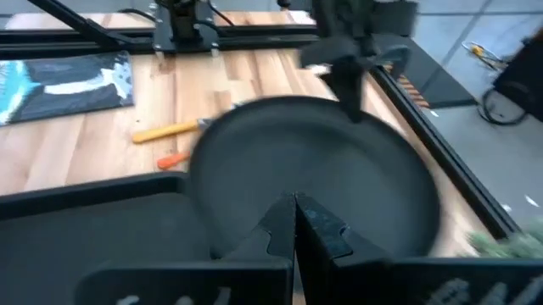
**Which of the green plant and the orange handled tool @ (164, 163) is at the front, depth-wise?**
The green plant.

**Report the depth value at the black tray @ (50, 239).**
298 millimetres.

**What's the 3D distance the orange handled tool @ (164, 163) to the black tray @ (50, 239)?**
147 millimetres.

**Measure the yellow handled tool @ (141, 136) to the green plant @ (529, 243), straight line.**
445 millimetres.

